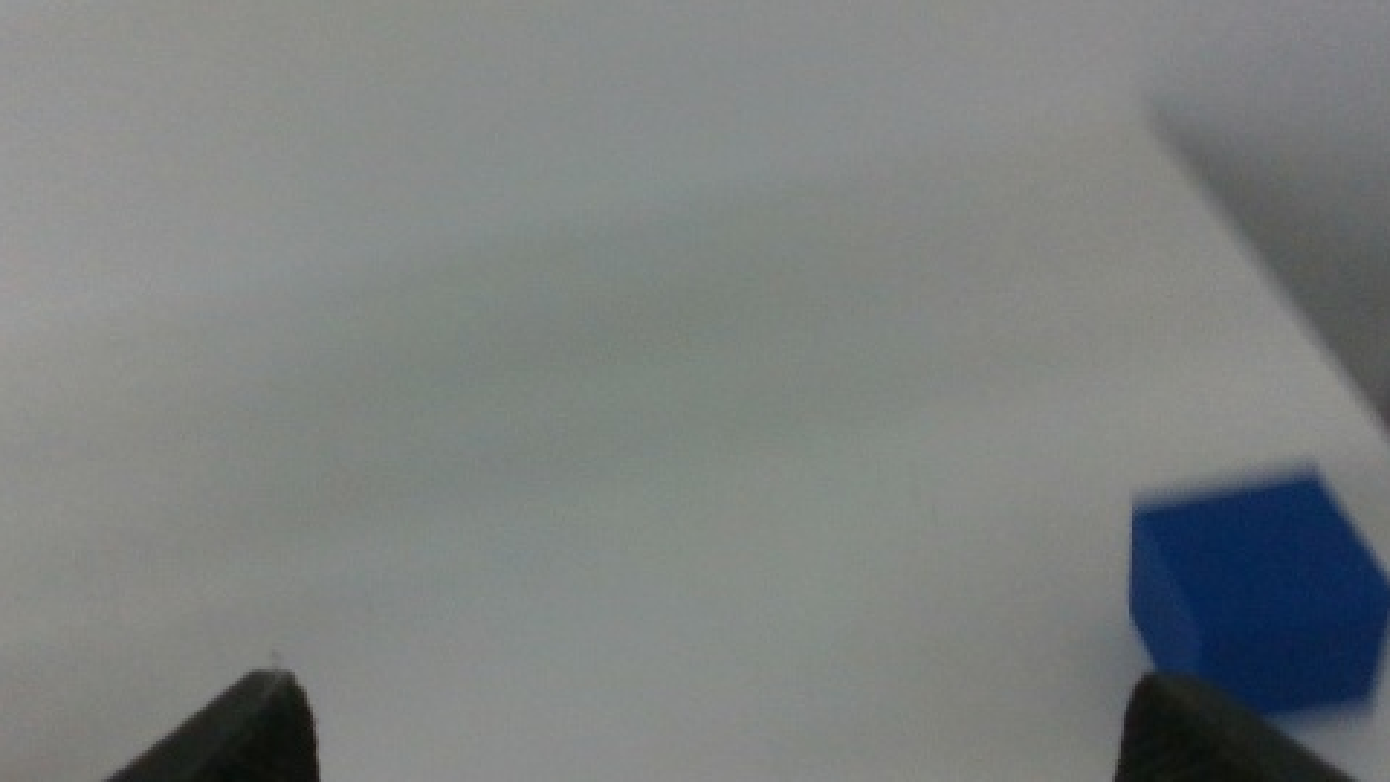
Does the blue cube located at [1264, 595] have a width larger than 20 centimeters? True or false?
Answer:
false
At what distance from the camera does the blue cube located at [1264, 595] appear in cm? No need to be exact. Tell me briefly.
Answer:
Approximately 32 centimeters.
